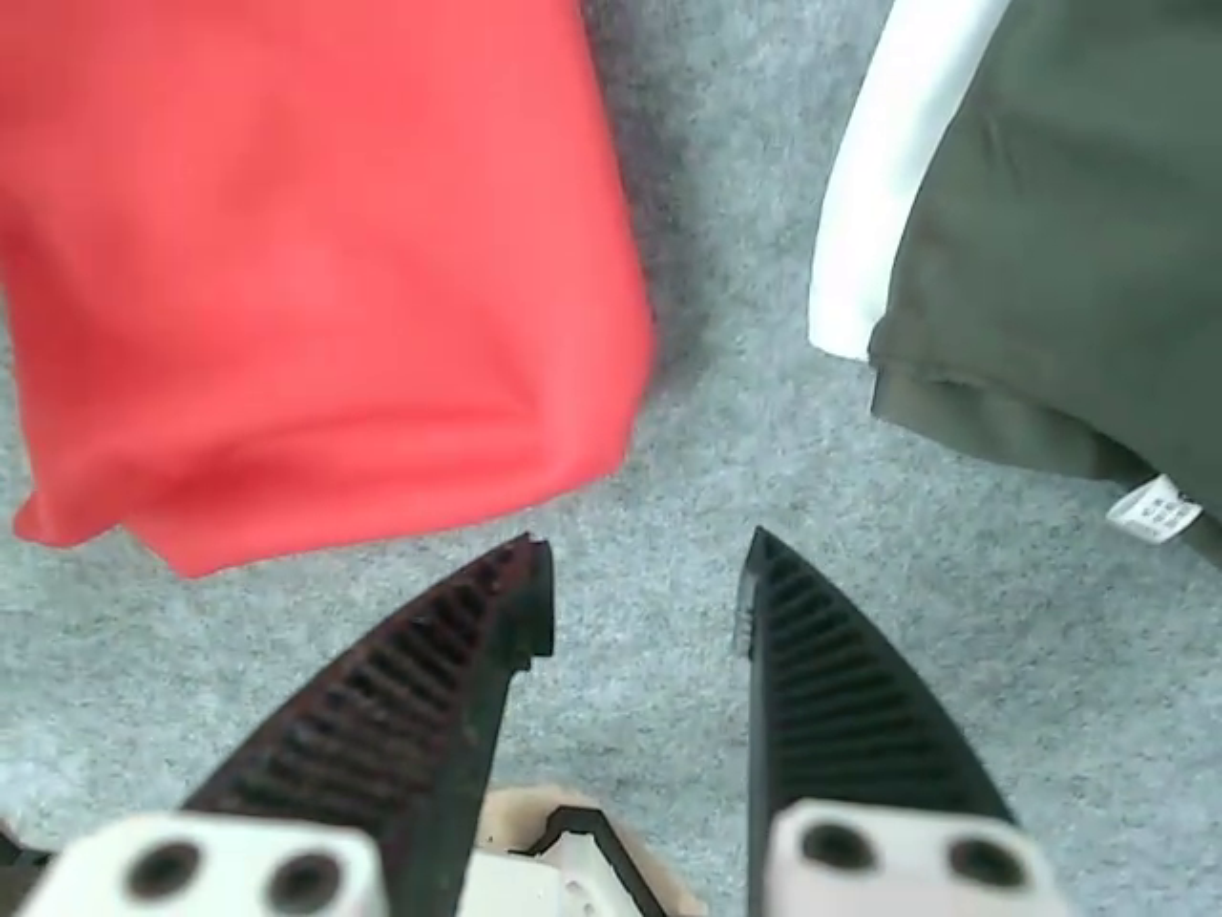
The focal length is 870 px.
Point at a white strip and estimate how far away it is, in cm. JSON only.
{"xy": [886, 172], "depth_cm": 16.7}
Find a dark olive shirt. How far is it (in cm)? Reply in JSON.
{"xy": [1070, 230], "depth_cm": 15.2}
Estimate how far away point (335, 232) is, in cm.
19.3
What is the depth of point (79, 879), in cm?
7.0
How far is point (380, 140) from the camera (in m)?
0.184
